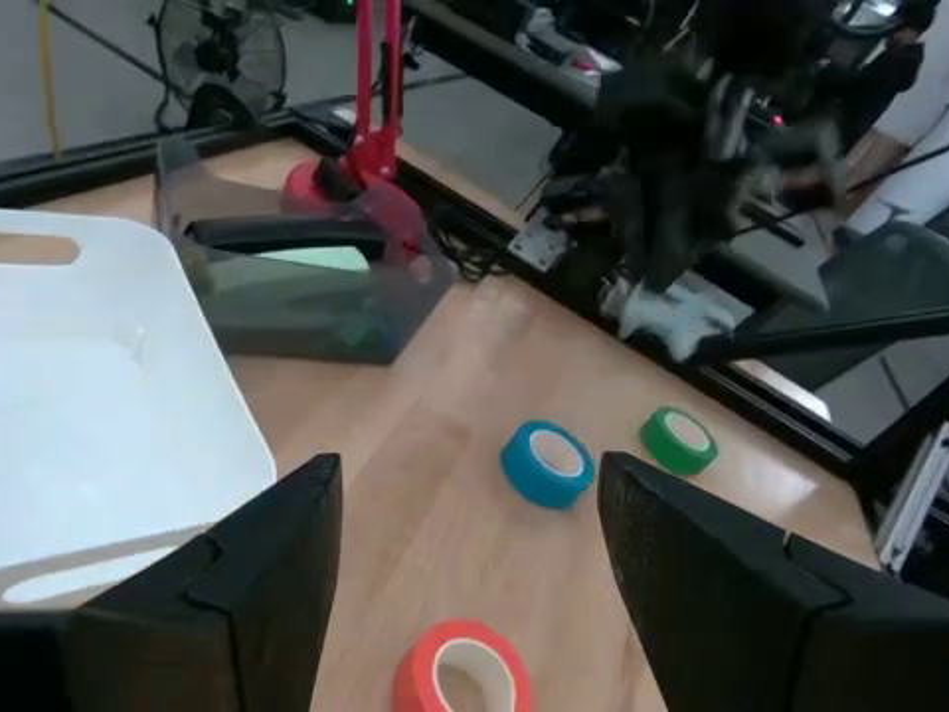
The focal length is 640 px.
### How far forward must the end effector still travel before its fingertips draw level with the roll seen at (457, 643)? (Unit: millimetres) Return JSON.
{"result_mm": 145}

